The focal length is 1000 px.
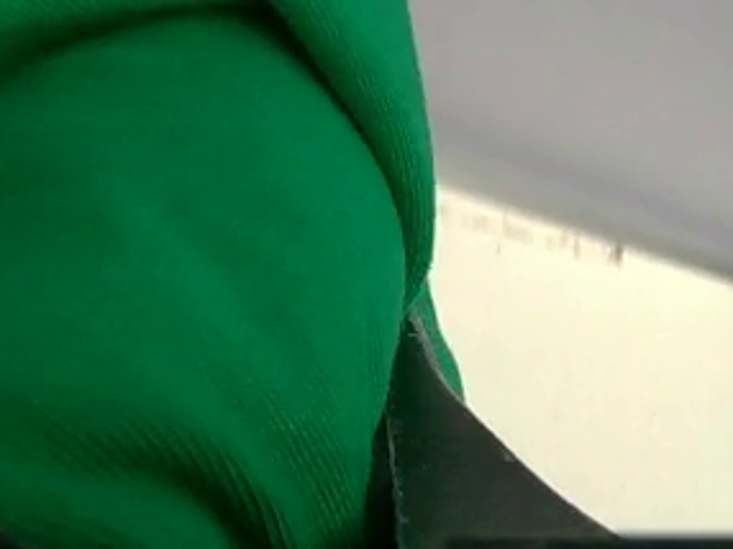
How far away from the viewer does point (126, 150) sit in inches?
4.03

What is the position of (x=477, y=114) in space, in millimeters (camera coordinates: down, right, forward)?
(-85, 59, 523)

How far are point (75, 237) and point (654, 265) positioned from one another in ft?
1.916

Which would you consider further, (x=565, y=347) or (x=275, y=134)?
(x=565, y=347)

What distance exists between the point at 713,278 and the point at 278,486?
2.085 feet

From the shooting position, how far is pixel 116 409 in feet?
0.268

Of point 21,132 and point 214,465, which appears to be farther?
point 21,132

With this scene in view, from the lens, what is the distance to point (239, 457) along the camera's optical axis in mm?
84

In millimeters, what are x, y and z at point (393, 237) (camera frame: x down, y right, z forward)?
(-5, 3, 121)

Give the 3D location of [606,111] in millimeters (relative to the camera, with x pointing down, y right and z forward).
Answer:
(-87, 128, 527)

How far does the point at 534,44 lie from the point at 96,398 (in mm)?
415

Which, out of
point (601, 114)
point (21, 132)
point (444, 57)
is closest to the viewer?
point (21, 132)

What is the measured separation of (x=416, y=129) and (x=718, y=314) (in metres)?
0.578

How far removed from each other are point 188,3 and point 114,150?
0.025 m

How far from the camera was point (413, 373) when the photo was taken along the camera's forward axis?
113mm

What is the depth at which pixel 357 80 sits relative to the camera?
0.407ft

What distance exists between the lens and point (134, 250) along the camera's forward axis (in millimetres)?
93

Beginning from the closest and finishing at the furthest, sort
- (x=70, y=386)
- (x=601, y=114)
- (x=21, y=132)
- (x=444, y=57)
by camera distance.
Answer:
(x=70, y=386)
(x=21, y=132)
(x=444, y=57)
(x=601, y=114)

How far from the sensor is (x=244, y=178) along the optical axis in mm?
105

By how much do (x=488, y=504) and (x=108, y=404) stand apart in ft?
0.102

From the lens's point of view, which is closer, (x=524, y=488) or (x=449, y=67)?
(x=524, y=488)

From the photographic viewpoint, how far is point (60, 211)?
9.6 cm

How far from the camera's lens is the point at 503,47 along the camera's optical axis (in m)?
0.468
